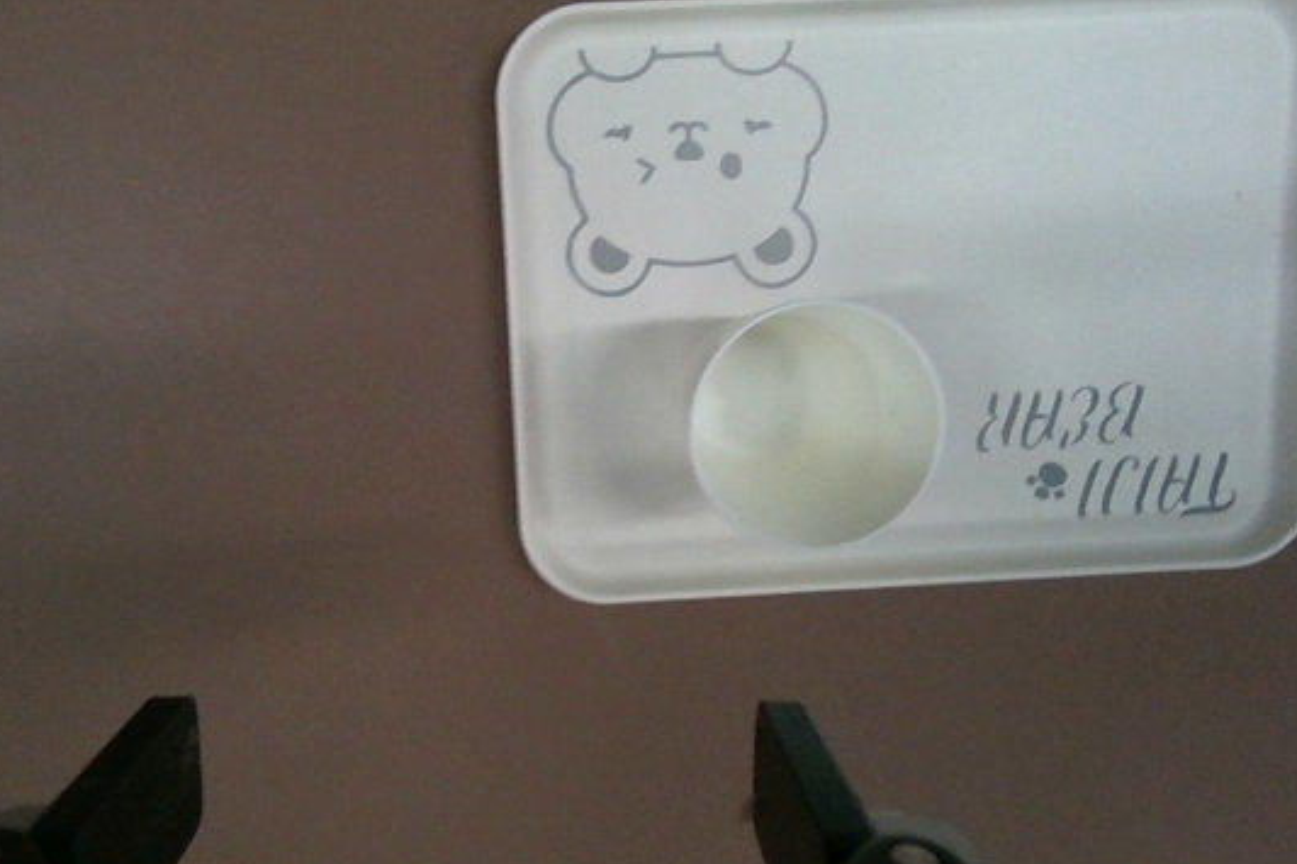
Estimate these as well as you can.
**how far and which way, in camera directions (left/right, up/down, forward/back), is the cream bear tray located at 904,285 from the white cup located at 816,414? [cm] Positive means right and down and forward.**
[+3.2, -4.9, -0.6]

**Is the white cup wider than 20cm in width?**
No.

